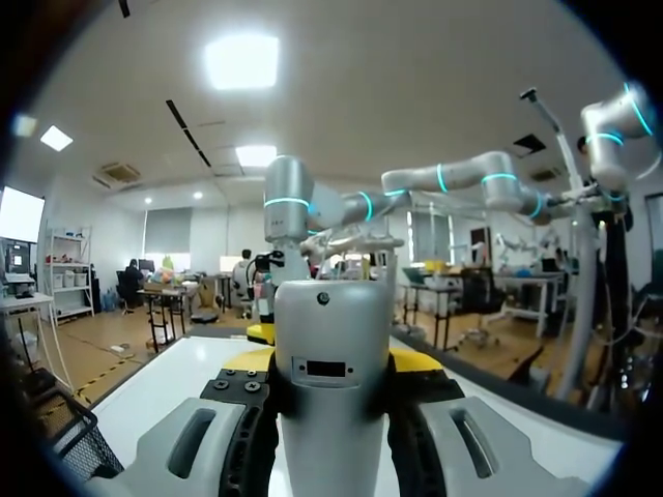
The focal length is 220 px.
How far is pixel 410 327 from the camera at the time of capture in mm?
2108

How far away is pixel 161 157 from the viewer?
2.30m

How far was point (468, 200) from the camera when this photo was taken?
438.9 centimetres

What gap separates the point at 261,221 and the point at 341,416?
16.200 ft

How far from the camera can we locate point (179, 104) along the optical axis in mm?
1436

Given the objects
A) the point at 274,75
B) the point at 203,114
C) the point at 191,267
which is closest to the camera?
the point at 274,75

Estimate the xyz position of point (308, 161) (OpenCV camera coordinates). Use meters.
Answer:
(-0.456, -1.525, 3.285)

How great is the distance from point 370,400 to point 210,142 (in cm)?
326.0

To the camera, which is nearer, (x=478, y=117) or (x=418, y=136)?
(x=478, y=117)

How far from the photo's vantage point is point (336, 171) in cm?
371.3

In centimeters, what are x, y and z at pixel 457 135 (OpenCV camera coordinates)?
(164.8, -164.9, 233.7)

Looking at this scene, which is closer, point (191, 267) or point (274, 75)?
point (274, 75)

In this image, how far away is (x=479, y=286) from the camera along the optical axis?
214.9cm

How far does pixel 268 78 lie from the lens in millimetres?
1403

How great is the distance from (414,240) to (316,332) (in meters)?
5.18

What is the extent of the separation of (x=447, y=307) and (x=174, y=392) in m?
2.44

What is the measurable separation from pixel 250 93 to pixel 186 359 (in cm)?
231.0

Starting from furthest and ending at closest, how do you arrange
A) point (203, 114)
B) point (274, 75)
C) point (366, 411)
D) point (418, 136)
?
point (418, 136), point (203, 114), point (274, 75), point (366, 411)

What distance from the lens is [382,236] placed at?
2.10 meters

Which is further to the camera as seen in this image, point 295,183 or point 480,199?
point 480,199

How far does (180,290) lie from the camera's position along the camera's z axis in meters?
1.67

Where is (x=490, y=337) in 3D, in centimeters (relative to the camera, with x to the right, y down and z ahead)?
(208.8, 110.4, 229.6)

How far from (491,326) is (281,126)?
411.6cm
